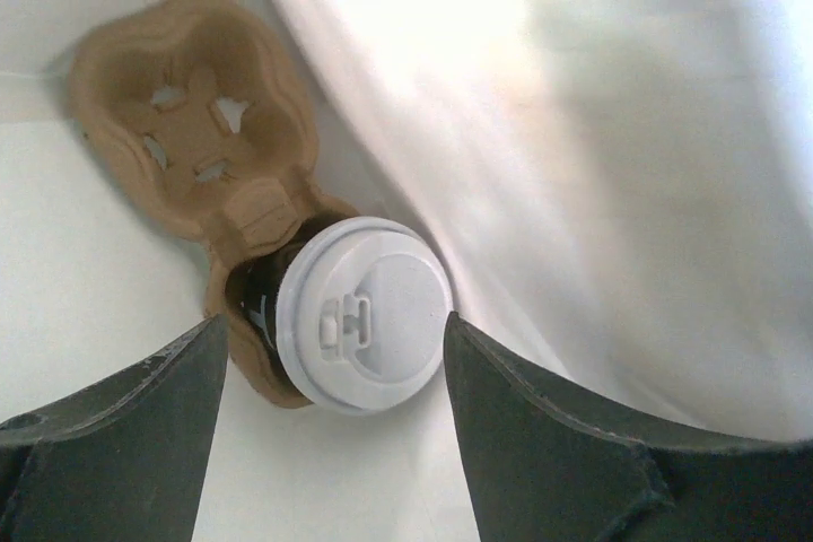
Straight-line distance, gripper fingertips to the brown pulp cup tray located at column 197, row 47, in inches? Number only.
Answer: 6.5
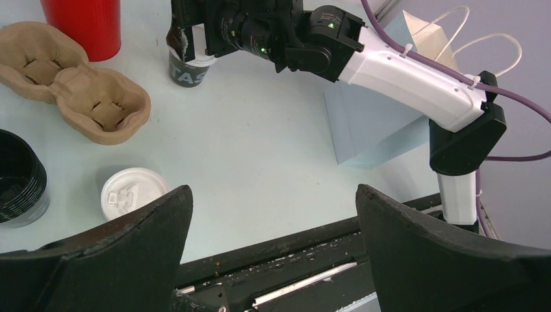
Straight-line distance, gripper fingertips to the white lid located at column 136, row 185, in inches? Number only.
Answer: 13.4
